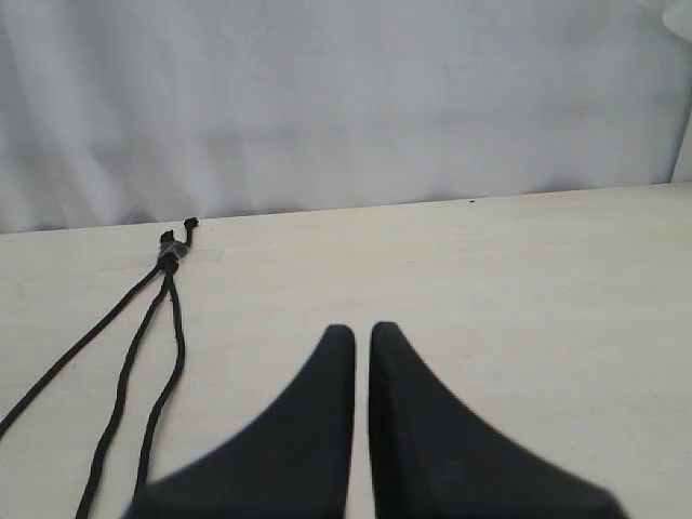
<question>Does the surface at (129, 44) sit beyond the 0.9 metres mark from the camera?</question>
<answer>no</answer>
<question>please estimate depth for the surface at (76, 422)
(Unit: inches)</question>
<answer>16.1 inches, roughly.</answer>
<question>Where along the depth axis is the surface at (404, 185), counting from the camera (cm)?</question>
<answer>73.2 centimetres from the camera.</answer>
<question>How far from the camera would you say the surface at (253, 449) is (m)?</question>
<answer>The surface at (253, 449) sits about 0.066 metres away.</answer>
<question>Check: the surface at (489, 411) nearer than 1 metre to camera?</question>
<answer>yes</answer>
